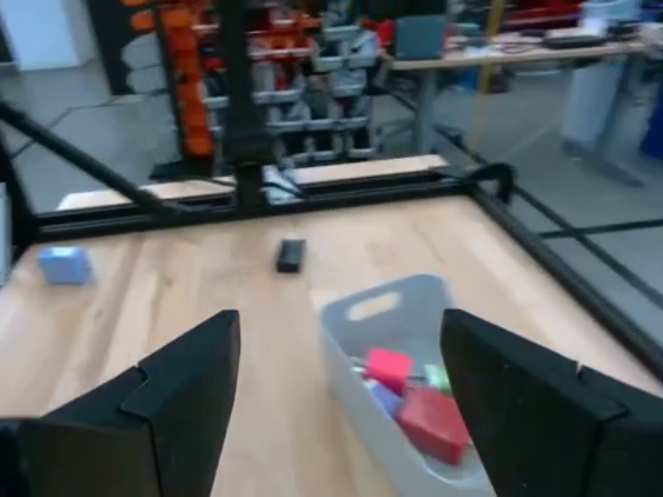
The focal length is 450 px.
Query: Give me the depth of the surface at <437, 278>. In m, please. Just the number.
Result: 0.448
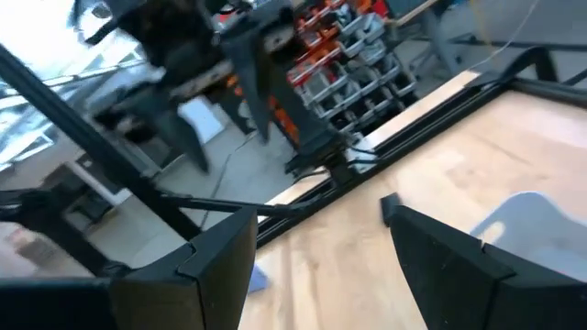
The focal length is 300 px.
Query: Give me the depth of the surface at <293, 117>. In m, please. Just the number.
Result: 0.588
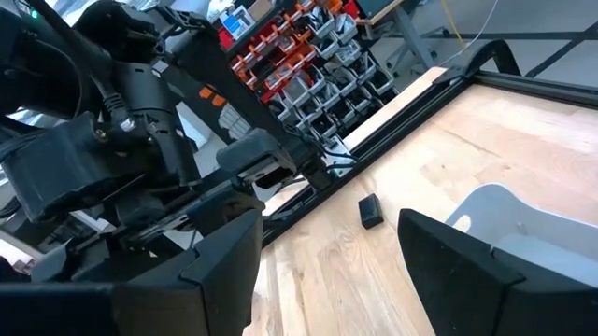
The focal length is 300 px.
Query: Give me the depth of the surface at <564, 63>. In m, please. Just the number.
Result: 1.703
